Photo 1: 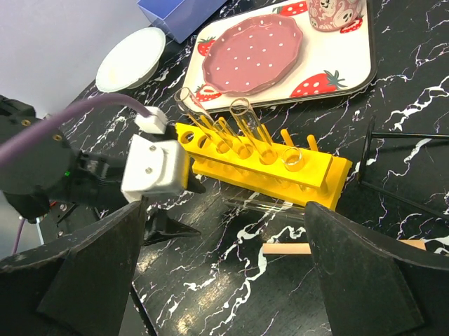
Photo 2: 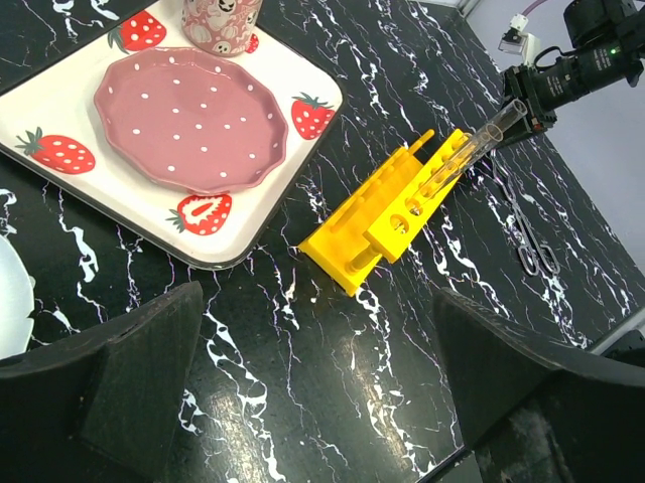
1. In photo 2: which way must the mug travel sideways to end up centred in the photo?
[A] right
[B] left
A
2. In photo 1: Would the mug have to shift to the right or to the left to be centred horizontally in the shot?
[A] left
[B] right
A
